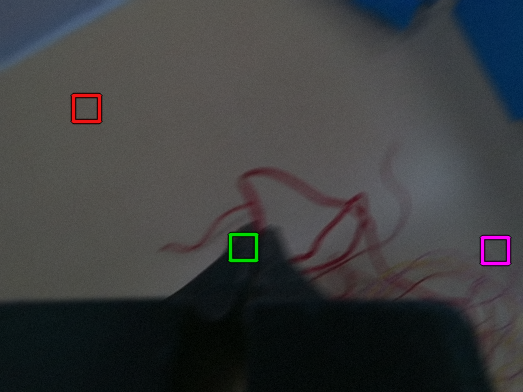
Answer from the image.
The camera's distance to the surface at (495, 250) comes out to 310 mm.
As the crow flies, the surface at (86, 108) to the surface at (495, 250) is 439 mm.
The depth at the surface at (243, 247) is 116 mm.
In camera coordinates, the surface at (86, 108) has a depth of 406 mm.
